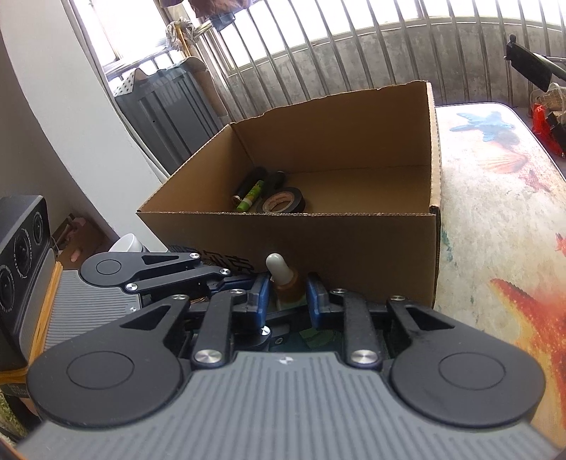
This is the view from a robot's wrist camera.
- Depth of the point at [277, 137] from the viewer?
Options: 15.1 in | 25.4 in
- 15.1 in
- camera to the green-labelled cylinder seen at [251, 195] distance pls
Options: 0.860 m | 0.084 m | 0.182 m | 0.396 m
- 0.396 m
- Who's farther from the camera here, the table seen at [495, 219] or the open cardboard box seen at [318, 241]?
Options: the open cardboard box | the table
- the table
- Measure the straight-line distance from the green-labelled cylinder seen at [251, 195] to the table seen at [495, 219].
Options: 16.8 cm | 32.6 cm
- 32.6 cm
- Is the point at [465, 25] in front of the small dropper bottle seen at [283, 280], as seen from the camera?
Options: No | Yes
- No
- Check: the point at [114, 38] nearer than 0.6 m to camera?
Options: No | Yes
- No
